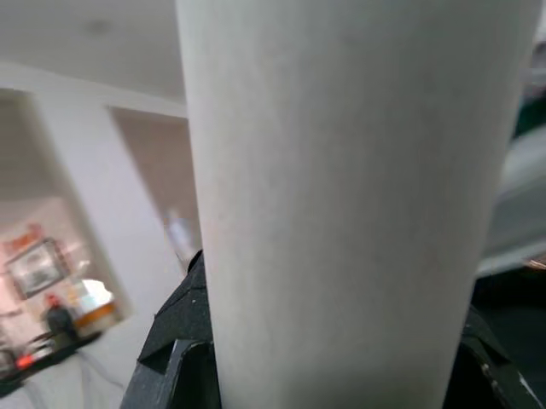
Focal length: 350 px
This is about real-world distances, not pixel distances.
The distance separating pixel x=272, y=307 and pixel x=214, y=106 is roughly 3.2cm.
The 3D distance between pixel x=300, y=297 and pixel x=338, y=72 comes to 3.3cm.
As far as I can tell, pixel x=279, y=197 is 4.8cm from the camera.
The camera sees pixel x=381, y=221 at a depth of 4.7cm.
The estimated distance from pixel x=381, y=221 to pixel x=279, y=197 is 1.5cm.
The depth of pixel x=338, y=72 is 4.1cm.
